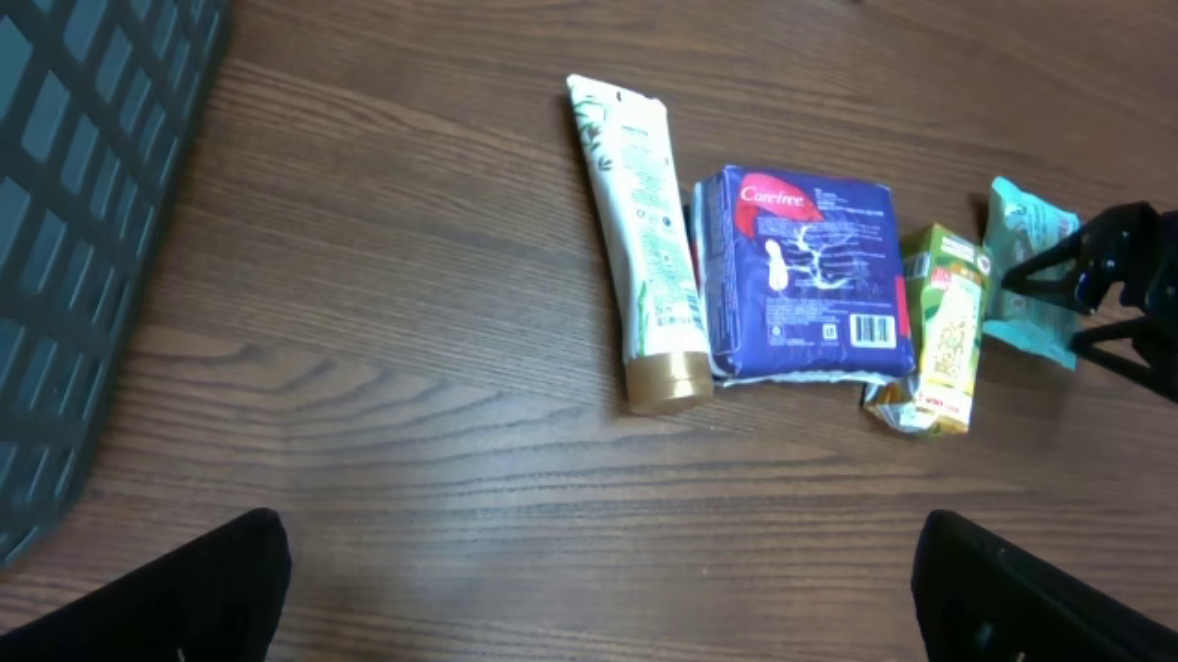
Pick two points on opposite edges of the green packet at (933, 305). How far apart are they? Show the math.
Real size ≈ 14.0 cm
Edges: (913, 433), (946, 230)
Size in the image = √((946 - 913)² + (433 - 230)²) = 206 px
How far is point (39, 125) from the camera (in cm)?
17.9
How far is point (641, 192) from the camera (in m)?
0.354
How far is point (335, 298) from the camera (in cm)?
32.8
